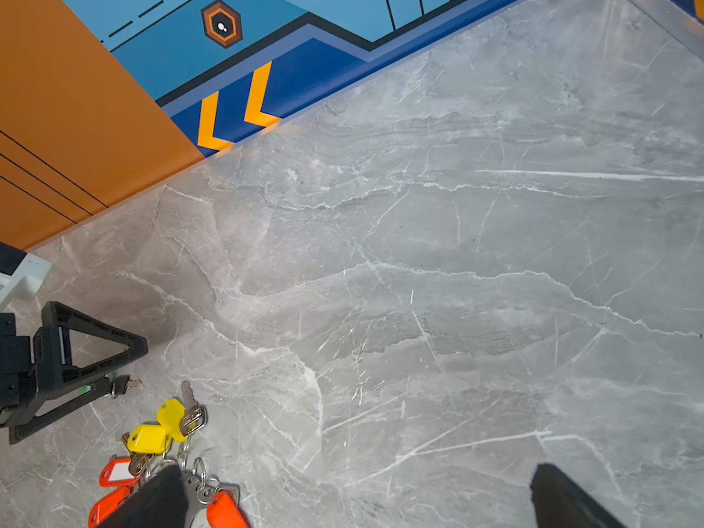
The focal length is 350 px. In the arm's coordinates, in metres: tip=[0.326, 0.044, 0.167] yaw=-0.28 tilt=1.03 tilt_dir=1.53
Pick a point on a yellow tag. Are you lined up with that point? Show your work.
Yellow tag: pixel (170, 412)
Spot straight below the gripper: (447, 487)
Error right in the picture ~ -0.244 m
Error up in the picture ~ 0.061 m
Picture right, in the arm's axes = (cos(yaw), sin(yaw)) = (cos(-0.28), sin(-0.28)) = (0.961, -0.276)
Picture up, in the arm's axes = (-sin(yaw), cos(yaw)) = (0.276, 0.961)
Move = error right * picture right + error up * picture up = -0.244 * (0.961, -0.276) + 0.061 * (0.276, 0.961) = (-0.218, 0.126) m
New position = tip + move = (0.326, 0.044) + (-0.218, 0.126) = (0.108, 0.170) m
Length of the move = sqrt((-0.218)**2 + 0.126**2) = 0.252 m
Lined up (within 0.02 m)? 0.252 >= 0.02, so no
